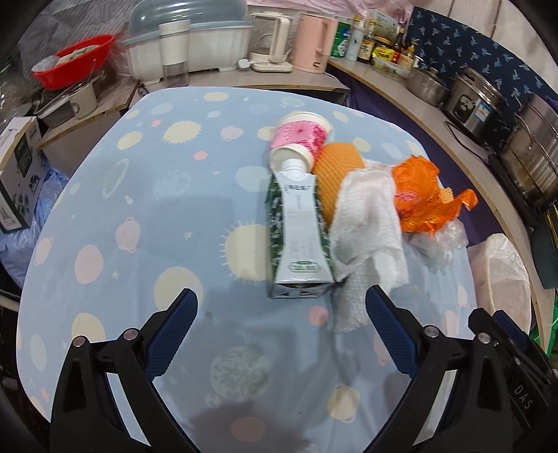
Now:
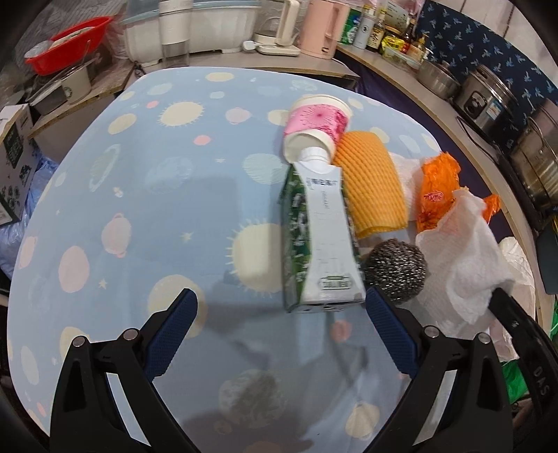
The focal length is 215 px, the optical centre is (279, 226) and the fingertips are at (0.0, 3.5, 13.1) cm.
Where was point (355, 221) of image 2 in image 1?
[327, 219]
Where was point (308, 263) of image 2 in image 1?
[282, 251]
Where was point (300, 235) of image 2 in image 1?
[276, 229]
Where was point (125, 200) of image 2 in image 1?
[135, 206]
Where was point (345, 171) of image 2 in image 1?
[322, 178]
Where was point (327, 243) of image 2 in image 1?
[299, 235]
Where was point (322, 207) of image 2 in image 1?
[296, 208]
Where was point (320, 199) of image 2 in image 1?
[294, 201]
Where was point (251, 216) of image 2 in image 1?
[241, 219]
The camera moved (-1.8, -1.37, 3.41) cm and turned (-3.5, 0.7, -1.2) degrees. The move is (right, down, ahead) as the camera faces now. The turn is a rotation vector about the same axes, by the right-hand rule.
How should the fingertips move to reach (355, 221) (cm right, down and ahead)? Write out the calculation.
Match in image 1: (327, 219)
Lens distortion: too large to triangulate
Estimated depth ≈ 17.5 cm
Right of the camera ≈ 6.4 cm
Down from the camera ≈ -0.4 cm
From the fingertips = (right, down, depth) − fingertips = (6.4, -0.4, 17.5) − (0.0, 3.5, 13.1) = (6.4, -3.9, 4.4) cm
Between the fingers? no
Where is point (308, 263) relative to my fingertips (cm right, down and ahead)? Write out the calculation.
Match in image 1: (282, 251)
Lens distortion: small
With the camera's turn undone = (282, 251) rotated by (3.5, -0.7, 1.2) degrees = (279, 238)
Parallax in x = 279 − 308 = -29 px
Pixels from centre = 279 − 279 = 0 px
Depth = (focal length × move right − pixels from centre × move ahead) ÷ parallax = (215 × (-1.8) − 0 × 3.41) ÷ (-29) = (-387 − 0) ÷ (-29) = -387 ÷ (-29) = 13.3 cm
Right of the camera = (x − centre x) × depth ÷ focal length = (308 − 279) × 13.3 ÷ 215 = 1.8 cm
Down from the camera = (y − centre y) × depth ÷ focal length = (263 − 226) × 13.3 ÷ 215 = 2.3 cm
From the fingertips = (right, down, depth) − fingertips = (1.8, 2.3, 13.3) − (0.0, 3.5, 13.1) = (1.8, -1.2, 0.2) cm
Between the fingers? maybe
